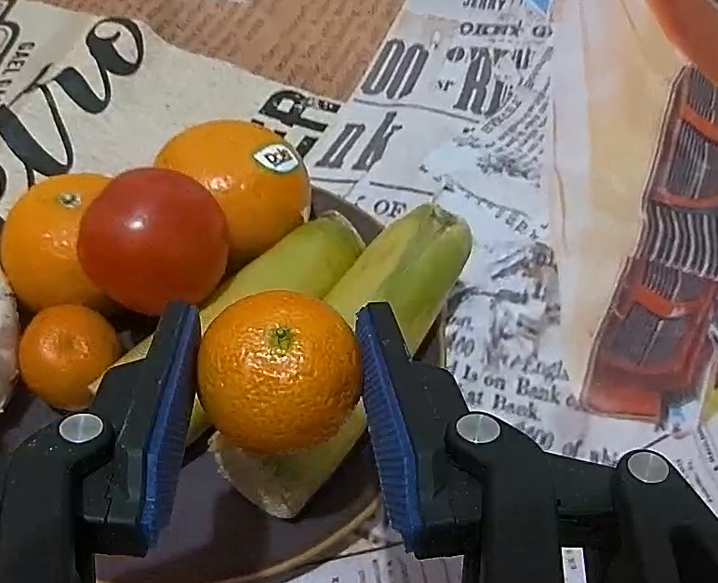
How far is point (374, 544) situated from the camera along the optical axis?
0.562 feet

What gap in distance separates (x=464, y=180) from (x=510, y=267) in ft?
0.183

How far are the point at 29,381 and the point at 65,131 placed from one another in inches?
6.52

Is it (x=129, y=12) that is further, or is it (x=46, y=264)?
(x=129, y=12)

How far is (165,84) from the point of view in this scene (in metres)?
0.308

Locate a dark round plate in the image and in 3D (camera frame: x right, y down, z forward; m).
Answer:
[290,542], at (-0.017, 0.072, 0.152)

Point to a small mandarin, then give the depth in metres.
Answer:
(67, 356), 0.168 metres

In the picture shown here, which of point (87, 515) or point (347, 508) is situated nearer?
point (87, 515)

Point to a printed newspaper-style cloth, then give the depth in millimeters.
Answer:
(523, 86), 316 millimeters

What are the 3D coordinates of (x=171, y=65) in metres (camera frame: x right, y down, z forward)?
(-0.113, -0.136, 0.317)

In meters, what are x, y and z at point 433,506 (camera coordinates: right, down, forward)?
(0.010, 0.028, 0.072)

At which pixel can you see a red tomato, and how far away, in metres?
[155, 240], 0.159 metres

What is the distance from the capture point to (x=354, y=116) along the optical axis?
1.012 ft

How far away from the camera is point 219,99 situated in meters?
0.306

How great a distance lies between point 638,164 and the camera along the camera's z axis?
0.908 feet

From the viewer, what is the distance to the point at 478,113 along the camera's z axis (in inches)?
12.15

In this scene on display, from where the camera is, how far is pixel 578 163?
0.282m

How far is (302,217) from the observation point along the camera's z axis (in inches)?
8.59

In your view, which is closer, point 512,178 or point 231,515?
point 231,515

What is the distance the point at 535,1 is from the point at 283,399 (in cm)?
35.3

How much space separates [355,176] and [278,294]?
0.166 metres
